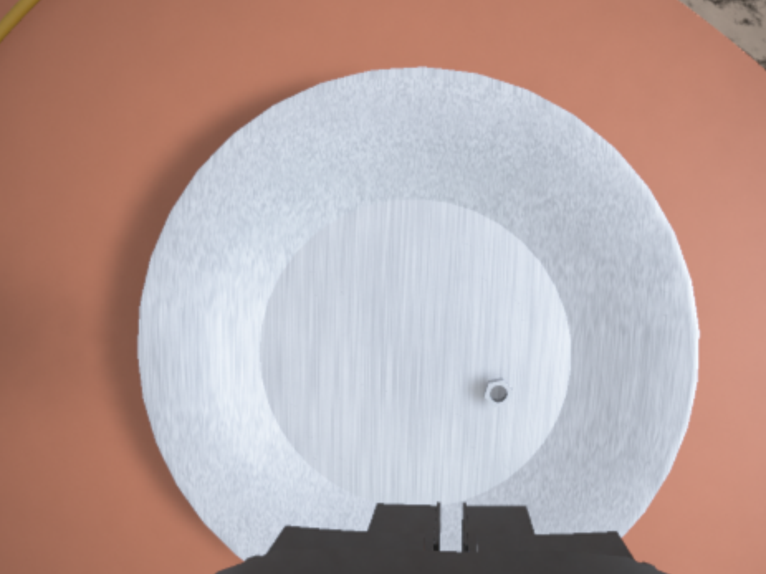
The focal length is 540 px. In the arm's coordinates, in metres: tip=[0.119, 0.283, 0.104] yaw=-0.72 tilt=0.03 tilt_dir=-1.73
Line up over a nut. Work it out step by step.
Nut: at (498, 401)
Where the gripper would land: (449, 396)
Error right in the image ≈ 0.019 m
Error up in the image ≈ -0.001 m
Image right, in the arm's axes = (cos(yaw), sin(yaw)) = (cos(-0.72), sin(-0.72)) = (0.752, -0.659)
Image up, in the arm's axes = (-sin(yaw), cos(yaw)) = (0.659, 0.752)
Move = error right × image right + error up × image up = 0.019 × (0.752, -0.659) + (-0.001) × (0.659, 0.752) = (0.014, -0.013) m
Goal = tip + move = (0.119, 0.283) + (0.014, -0.013) = (0.133, 0.270) m
Distance to move = √(0.014² + (-0.013)²) = 0.019 m
Lined up before the move (within 0.02 m)? 0.019 < 0.02, so yes
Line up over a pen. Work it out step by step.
Pen: at (5, 28)
Where the gripper would land: (449, 396)
Error right in the image ≈ -0.236 m
Error up in the image ≈ 0.179 m
Image right, in the arm's axes = (cos(yaw), sin(yaw)) = (cos(-0.72), sin(-0.72)) = (0.752, -0.659)
Image up, in the arm's axes = (-sin(yaw), cos(yaw)) = (0.659, 0.752)
Move = error right × image right + error up × image up = -0.236 × (0.752, -0.659) + 0.179 × (0.659, 0.752) = (-0.060, 0.290) m
Goal = tip + move = (0.119, 0.283) + (-0.060, 0.290) = (0.059, 0.573) m
Distance to move = √((-0.060)² + 0.290²) = 0.296 m
Lined up before the move (within 0.02 m)? 0.296 ≥ 0.02, so no
